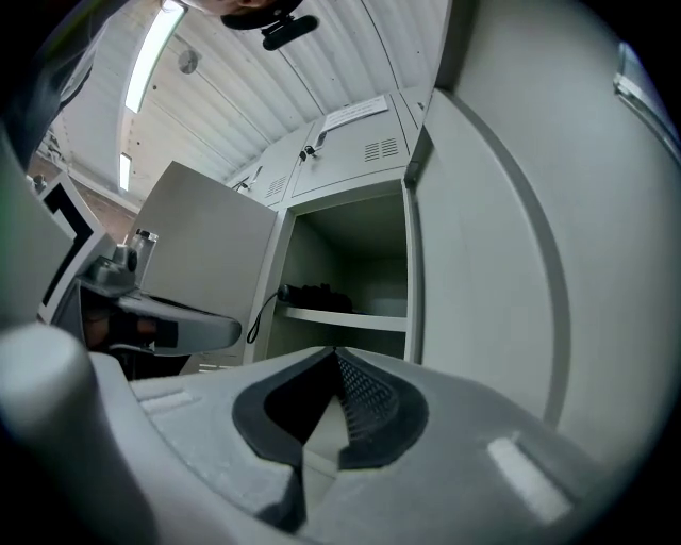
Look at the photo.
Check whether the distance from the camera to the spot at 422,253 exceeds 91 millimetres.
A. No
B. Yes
B

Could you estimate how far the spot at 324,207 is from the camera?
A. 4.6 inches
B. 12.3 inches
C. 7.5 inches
B

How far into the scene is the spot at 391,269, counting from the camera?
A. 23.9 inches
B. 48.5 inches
A

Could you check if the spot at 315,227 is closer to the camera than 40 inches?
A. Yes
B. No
A

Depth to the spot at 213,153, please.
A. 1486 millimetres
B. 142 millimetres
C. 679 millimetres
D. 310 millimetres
A

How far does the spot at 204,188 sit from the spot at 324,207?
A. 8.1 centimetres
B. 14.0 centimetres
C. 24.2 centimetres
C

